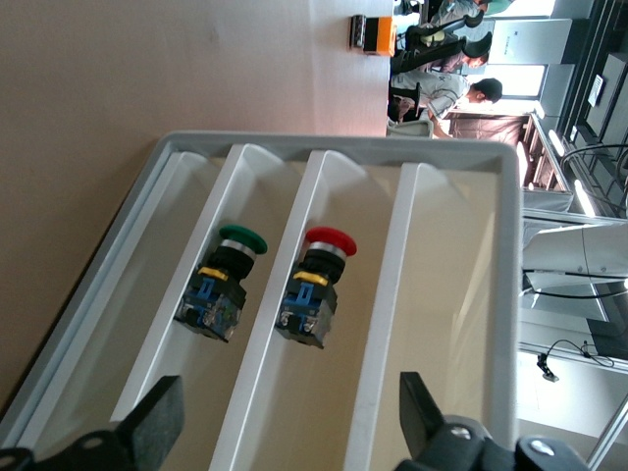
Prompt: Relative to the gripper, is the green-capped button at pixel (224, 294) on the right?
(A) No
(B) Yes
Response: A

Prompt: With the gripper heading straight on, would it miss the red-capped button at pixel (314, 290) by more than 36mm?
(A) No
(B) Yes
Response: A

Prompt: To increase the distance from the green-capped button at pixel (224, 294), which vertical direction in the image should the gripper take?
(A) up
(B) down
Response: B

